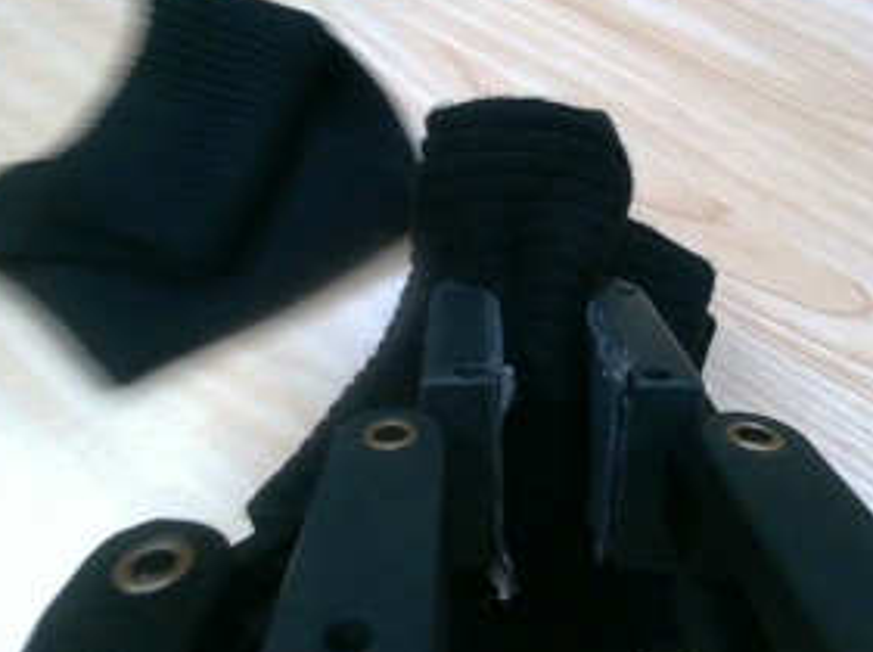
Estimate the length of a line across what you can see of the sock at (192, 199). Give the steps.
Actual span ≈ 9.4 cm
Edges: (78, 336), (328, 39)
Span in the image = √((328 − 78)² + (336 − 39)²) = 388 px
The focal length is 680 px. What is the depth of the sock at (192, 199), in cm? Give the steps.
Distance = focal length × actual span / span in the image = 680 × 9.4 / 388 = 16.5 cm
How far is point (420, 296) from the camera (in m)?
0.10
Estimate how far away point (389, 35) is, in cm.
21.4
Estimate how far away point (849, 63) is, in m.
0.21
